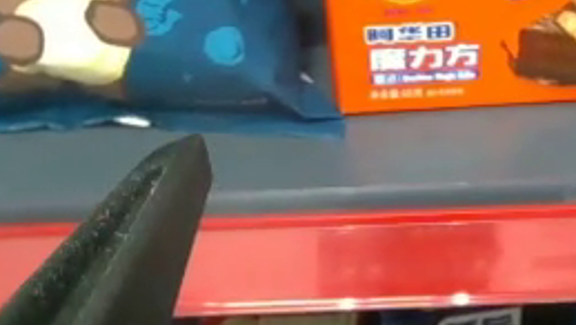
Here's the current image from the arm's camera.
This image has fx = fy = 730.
What's the z-distance of the spot at x=570, y=237 from the camera? The depth is 11.1 inches.
Say the depth of the spot at x=45, y=67. 12.7 inches.
From the camera's point of view, which is nearer: the spot at x=101, y=319 or the spot at x=241, y=21? The spot at x=101, y=319, by the look of it.
How far does the spot at x=136, y=72 lie from the point of view of this shot? The depth is 12.6 inches.
